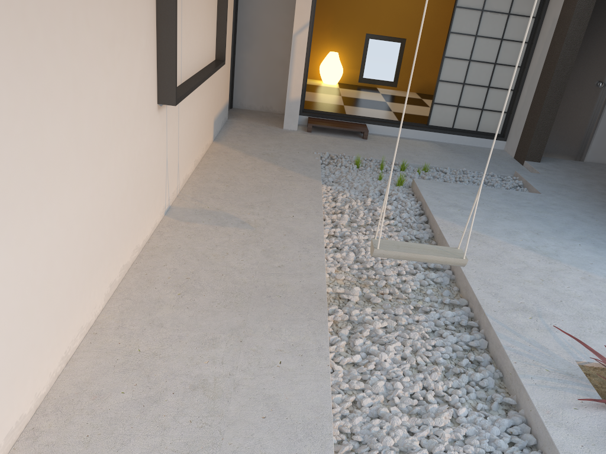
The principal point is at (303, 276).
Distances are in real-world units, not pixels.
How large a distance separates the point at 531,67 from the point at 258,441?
18.8ft

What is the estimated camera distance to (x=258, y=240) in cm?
334

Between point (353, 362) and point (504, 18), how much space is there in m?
5.16

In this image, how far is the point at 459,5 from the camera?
19.0 feet

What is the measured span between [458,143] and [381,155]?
4.74ft

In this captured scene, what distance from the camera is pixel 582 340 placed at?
8.62ft

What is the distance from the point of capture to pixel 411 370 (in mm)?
2429

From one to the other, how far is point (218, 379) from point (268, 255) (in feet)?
3.86

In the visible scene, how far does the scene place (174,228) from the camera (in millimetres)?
3344

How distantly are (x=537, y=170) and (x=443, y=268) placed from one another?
9.31 feet

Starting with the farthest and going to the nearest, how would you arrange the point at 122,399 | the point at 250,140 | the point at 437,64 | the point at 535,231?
the point at 437,64, the point at 250,140, the point at 535,231, the point at 122,399

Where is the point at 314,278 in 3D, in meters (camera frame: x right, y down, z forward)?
(0.07, 0.01, 2.99)

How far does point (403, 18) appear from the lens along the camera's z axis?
8.27 metres

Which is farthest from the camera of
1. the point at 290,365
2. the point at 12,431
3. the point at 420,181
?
the point at 420,181

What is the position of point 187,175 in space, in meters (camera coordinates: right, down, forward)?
(-0.91, -0.79, 4.12)

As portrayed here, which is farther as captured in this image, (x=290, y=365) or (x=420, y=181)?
(x=420, y=181)

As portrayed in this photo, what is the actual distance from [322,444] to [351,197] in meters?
2.75

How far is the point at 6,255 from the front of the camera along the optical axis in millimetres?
1559

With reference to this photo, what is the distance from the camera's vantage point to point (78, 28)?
6.13ft

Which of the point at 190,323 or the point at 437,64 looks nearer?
the point at 190,323

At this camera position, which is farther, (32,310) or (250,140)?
(250,140)

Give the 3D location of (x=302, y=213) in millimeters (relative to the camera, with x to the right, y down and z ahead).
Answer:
(-6, -459, 3823)

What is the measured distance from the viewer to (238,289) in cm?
278
